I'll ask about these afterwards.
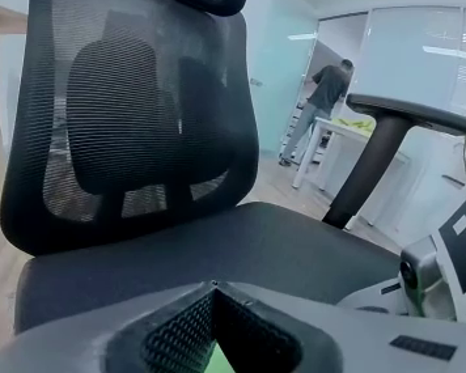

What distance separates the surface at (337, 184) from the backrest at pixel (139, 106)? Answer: ~256.6 centimetres
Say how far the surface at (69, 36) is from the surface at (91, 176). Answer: ~20.3 centimetres
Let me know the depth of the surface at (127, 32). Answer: ~24.2 centimetres
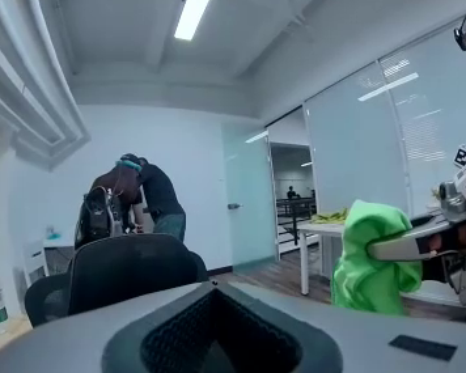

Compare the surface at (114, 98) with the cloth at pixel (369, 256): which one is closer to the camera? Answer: the cloth at pixel (369, 256)
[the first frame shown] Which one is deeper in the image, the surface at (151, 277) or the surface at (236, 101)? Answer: the surface at (236, 101)
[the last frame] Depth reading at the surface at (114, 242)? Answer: ~42.2 centimetres
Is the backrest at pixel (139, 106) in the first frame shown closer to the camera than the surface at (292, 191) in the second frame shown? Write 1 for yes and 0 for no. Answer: 1
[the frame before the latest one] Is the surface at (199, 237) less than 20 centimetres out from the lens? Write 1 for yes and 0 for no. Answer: 0
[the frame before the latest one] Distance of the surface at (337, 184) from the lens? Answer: ~237.7 centimetres
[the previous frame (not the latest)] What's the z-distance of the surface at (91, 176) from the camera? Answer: ~23.1 centimetres
